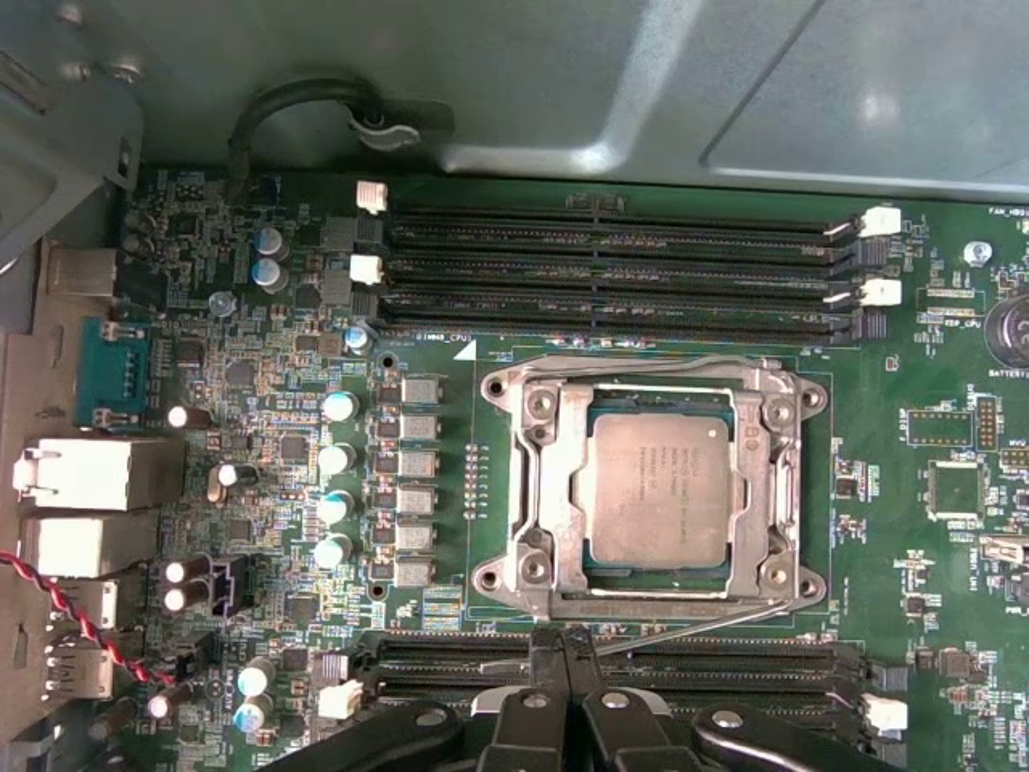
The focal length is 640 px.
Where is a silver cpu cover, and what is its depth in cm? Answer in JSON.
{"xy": [655, 465], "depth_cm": 17.9}
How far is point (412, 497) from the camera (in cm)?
17.8
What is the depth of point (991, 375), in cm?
19.3
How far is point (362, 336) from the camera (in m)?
0.18
